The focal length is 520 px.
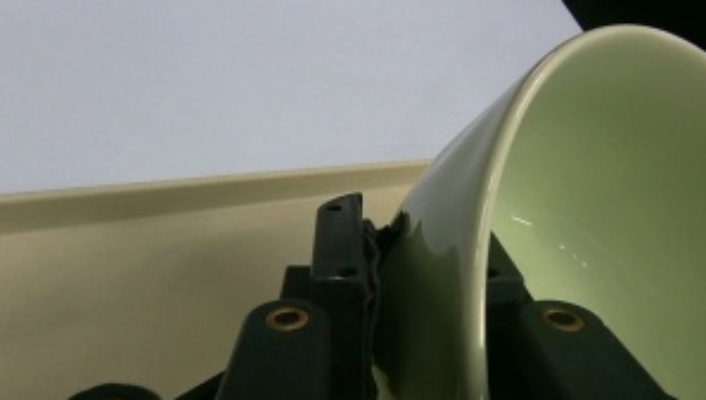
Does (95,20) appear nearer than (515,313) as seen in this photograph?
No

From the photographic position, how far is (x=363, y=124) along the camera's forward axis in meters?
0.276

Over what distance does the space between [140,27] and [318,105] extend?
8.9 cm

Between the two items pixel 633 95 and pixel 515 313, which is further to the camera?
pixel 633 95

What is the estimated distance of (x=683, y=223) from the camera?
16.7 cm

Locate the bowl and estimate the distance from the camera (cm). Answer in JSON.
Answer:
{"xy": [626, 259], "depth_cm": 17.7}

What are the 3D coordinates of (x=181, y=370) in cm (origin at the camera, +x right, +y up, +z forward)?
(-5.4, -5.4, 15.8)

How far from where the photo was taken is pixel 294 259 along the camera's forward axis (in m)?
0.203

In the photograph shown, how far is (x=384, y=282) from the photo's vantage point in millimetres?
98

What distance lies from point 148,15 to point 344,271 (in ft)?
0.651

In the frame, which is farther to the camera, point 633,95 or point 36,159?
point 36,159

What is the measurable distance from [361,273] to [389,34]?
0.931 ft

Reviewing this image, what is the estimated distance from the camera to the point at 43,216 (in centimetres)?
15.5

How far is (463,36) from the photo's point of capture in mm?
394

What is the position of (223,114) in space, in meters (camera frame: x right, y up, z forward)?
(-0.057, 0.037, 0.227)

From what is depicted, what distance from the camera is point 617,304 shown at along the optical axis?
17.9 cm

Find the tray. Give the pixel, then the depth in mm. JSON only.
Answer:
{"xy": [58, 294], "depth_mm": 150}

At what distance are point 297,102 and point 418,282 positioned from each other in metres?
0.185

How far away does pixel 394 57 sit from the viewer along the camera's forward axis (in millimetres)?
326
